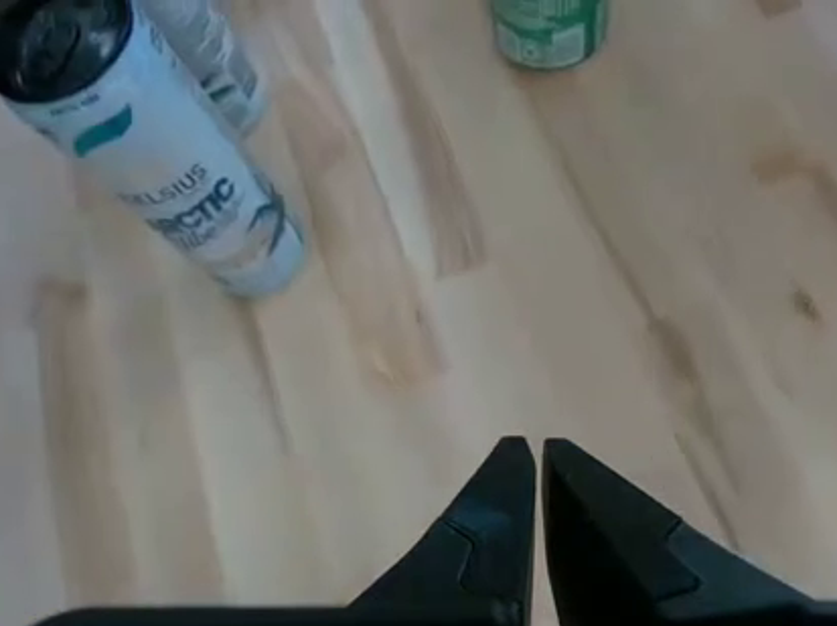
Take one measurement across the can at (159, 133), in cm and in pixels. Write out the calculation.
Real size ≈ 5.2 cm
Edges: (105, 188), (201, 92)
Size in the image = sqrt((201 - 105)^2 + (188 - 92)^2) = 136 px
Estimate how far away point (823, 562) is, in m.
0.28
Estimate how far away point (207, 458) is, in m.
0.33
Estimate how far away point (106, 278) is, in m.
0.38
